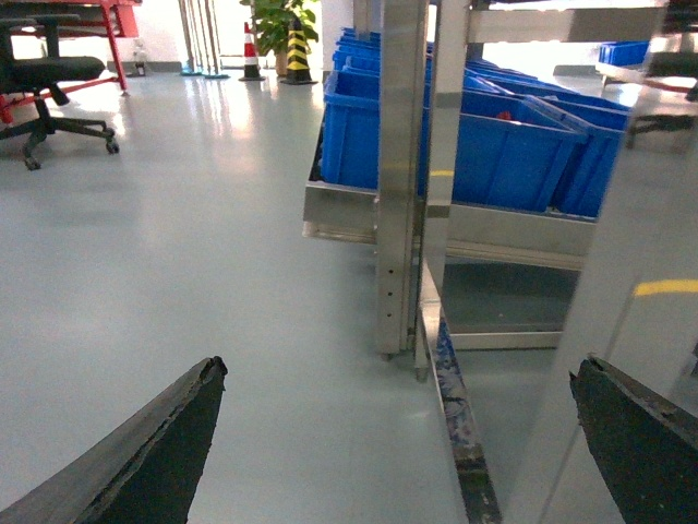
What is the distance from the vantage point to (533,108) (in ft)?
3.198

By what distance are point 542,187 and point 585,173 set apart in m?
0.081

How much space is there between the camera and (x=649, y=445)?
77 millimetres

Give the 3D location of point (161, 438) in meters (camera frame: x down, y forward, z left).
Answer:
(0.029, 0.077, 0.034)

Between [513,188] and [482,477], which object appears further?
[513,188]

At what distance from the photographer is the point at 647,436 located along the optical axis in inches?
3.03

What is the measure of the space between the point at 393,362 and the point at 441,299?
0.220 m

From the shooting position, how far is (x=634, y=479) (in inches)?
3.20

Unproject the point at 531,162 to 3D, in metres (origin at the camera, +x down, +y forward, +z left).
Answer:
(-0.205, 0.805, -0.326)

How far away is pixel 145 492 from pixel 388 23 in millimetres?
657

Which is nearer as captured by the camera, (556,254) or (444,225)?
(444,225)

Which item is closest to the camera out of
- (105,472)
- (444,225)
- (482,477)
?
(105,472)

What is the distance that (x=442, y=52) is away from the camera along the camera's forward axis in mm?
570

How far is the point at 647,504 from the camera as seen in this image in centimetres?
7.9

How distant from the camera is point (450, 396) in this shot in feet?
1.903

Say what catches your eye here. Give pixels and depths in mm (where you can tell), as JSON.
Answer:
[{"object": "pale grey-green glossy floor", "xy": [219, 273]}, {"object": "silver metal rack", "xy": [398, 164], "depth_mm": 695}]

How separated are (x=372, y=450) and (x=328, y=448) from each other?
74 mm

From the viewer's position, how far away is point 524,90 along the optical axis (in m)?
1.423
